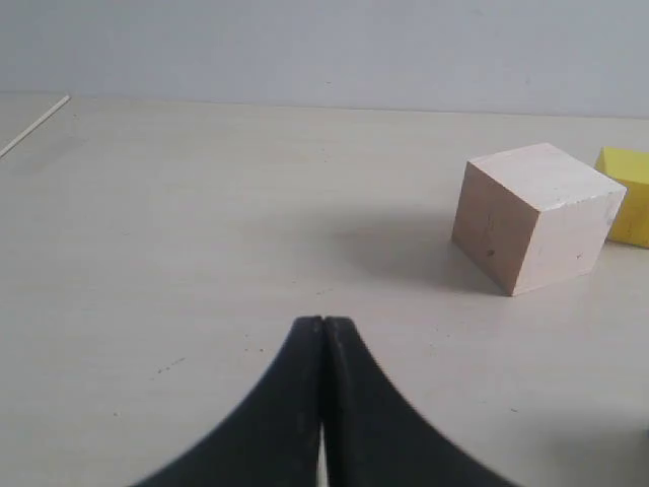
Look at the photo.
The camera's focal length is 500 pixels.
**Question:** Is the large cube located at x=533, y=213 out past 500 mm from the camera? Answer in JSON.
**Answer:** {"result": false}

**Question:** What's the distance to the surface at x=343, y=366 from the camera position, in mm? Answer in JSON.
**Answer:** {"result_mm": 91}

**Question:** When you look at this photo, can you tell me which of the two, the surface at x=646, y=44 or the surface at x=81, y=250, is positioned farther away from the camera that took it? Answer in JSON.
**Answer:** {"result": "surface at x=646, y=44"}

**Question:** Give the depth of the surface at x=68, y=426 relative to the camera. Report lengths in mm. Answer in JSON.
**Answer:** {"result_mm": 288}

**Question:** What's the depth of the surface at x=533, y=29 in this frame, in mm? Answer in JSON.
**Answer:** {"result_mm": 605}

**Question:** Tell me how far into the scene the surface at x=224, y=52 sits, measured from the camera. Report lengths in mm. Answer in JSON.
**Answer:** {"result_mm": 639}

**Question:** From the camera, how far is the surface at x=224, y=154, in mm? Answer in JSON.
**Answer:** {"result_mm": 555}

**Question:** How much is the distance from the surface at x=224, y=52 to the large cube located at x=533, y=213, in mm? Answer in JSON.
**Answer:** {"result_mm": 453}

